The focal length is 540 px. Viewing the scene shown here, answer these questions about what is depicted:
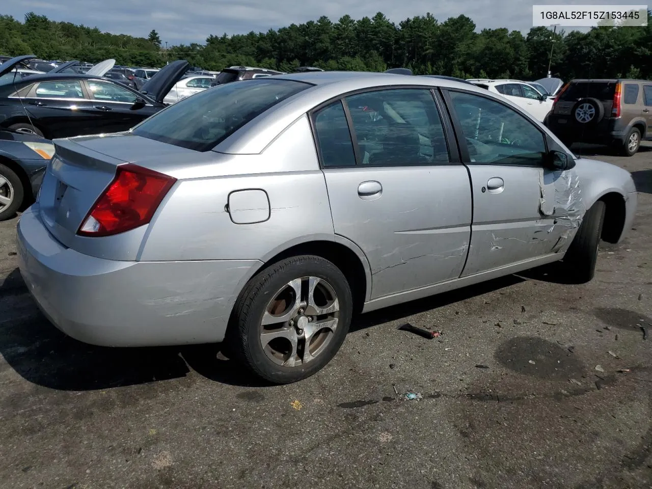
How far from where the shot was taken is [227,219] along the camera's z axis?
2500 millimetres

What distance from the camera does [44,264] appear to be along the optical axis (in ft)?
8.35

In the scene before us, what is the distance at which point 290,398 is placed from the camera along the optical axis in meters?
2.87

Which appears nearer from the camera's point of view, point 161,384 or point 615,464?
point 615,464

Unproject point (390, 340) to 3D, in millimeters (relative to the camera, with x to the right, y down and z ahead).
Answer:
(427, 628, 3572)

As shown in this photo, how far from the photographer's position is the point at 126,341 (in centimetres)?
249

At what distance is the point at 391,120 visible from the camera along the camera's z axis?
3.27m

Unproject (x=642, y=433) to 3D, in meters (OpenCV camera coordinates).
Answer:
(1.57, 0.93, 2.69)

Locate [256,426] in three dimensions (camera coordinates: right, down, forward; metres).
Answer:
(-0.33, 0.88, 2.61)

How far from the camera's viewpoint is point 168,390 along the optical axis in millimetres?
2873

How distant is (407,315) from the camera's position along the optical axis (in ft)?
13.0

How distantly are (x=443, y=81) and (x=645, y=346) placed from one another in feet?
7.25

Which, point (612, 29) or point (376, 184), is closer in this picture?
point (376, 184)

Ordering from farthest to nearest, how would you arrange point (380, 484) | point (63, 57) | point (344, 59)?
point (344, 59)
point (63, 57)
point (380, 484)

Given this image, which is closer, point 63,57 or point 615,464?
point 615,464

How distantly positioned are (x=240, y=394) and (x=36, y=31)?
84.6m

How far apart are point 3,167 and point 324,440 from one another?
15.9ft

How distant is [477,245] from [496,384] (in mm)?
951

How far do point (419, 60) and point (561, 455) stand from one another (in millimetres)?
82775

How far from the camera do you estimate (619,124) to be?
1238 cm

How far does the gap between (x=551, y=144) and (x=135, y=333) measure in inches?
128

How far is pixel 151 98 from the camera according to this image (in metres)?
9.17

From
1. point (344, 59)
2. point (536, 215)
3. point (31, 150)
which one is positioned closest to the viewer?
point (536, 215)
